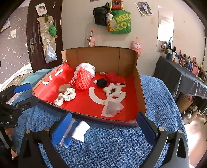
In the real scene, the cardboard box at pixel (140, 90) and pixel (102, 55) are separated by 9.3 inches, point to point.
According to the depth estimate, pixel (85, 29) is 41.0 inches from the camera.
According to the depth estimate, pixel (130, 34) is 37.0 inches from the camera.
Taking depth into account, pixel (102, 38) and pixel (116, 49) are 40.1 inches apart.
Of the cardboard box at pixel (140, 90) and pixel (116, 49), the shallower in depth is the cardboard box at pixel (140, 90).
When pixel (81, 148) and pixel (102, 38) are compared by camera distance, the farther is pixel (102, 38).
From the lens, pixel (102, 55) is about 13.3 inches away.
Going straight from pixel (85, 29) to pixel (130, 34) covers 29.2 inches.
